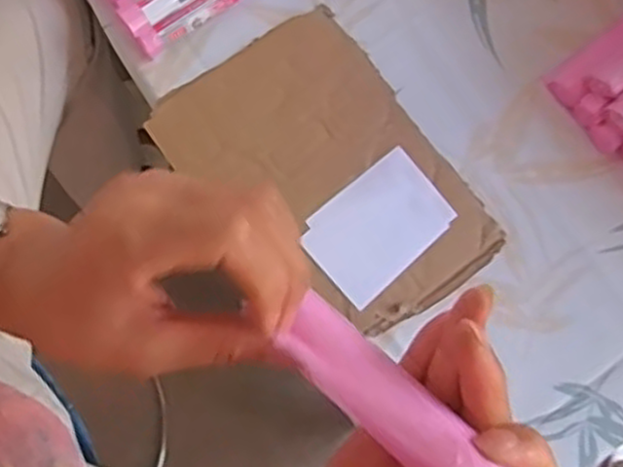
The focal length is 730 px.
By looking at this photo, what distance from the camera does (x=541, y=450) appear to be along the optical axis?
0.941 ft

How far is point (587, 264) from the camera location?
68.1 cm

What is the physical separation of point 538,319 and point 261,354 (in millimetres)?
438

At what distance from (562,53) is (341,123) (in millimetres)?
231

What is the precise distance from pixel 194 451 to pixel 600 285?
24.08 inches

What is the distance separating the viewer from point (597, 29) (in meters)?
0.706

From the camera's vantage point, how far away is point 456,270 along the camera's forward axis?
665 millimetres

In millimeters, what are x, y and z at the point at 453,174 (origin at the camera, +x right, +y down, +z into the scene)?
(124, -55, 673)

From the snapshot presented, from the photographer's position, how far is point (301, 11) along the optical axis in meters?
0.660

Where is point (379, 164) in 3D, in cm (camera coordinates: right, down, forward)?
(5.8, -6.2, 65.9)

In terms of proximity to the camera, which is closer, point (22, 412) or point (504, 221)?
point (22, 412)

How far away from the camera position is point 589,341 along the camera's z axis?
675 mm

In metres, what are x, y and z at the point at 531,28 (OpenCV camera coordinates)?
(0.208, -0.197, 0.710)

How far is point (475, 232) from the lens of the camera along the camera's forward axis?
0.668 m

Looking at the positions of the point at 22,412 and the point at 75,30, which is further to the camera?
the point at 75,30

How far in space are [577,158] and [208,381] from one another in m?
0.625

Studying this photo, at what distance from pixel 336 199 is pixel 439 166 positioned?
3.96 inches

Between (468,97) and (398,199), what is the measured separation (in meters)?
0.121

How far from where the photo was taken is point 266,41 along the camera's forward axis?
0.652 m

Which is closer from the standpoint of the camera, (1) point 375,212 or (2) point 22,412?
(2) point 22,412

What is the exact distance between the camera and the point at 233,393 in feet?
3.519
